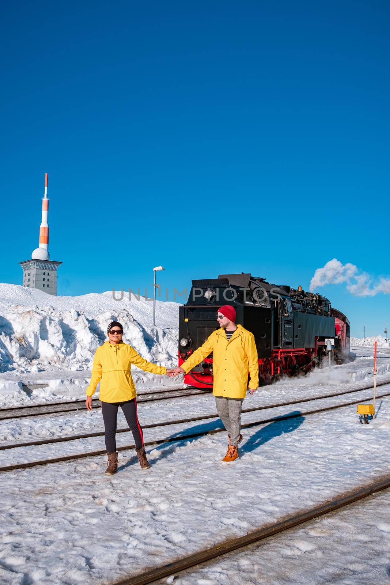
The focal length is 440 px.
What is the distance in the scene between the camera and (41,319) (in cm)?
1955

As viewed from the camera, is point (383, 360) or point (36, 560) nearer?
point (36, 560)

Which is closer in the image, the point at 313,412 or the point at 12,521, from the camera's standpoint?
the point at 12,521

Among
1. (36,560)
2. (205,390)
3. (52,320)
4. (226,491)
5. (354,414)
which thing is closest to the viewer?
(36,560)

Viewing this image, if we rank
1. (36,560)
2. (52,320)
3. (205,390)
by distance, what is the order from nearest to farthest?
(36,560) → (205,390) → (52,320)

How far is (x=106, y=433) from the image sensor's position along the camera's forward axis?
5.41m

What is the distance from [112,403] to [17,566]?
7.57 feet

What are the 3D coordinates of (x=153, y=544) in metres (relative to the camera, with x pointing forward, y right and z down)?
(3.50, -0.33, 2.01)

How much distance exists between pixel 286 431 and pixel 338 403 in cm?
367

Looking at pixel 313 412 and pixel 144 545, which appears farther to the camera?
pixel 313 412

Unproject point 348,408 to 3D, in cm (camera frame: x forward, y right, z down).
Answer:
(1004, 350, 265)

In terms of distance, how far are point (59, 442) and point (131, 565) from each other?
162 inches

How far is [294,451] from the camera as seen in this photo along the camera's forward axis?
20.6 feet

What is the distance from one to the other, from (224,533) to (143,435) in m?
3.92

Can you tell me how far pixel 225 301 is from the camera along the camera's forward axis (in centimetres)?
1335

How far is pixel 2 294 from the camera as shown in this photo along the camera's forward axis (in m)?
38.5

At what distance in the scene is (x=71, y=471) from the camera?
17.9 feet

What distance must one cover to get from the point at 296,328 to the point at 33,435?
10696 mm

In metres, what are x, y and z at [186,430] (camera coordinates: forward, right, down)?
(7.73, -0.15, 2.43)

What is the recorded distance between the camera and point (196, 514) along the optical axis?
405 cm

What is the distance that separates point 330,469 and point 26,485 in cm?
362

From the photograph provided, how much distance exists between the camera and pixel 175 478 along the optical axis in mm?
5137

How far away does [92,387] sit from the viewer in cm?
566
